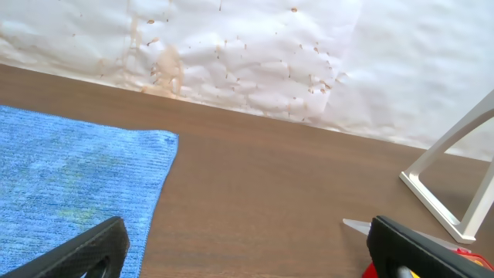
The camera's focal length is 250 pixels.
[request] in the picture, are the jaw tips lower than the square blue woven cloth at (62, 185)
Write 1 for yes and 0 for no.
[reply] 1
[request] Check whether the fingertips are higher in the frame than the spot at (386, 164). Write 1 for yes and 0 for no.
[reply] 0
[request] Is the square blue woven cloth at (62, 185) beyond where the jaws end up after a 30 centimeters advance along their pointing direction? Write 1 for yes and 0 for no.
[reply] 0
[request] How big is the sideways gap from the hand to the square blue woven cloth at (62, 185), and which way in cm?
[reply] 23.2 centimeters to the left
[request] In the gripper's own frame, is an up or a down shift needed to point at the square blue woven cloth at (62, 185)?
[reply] down
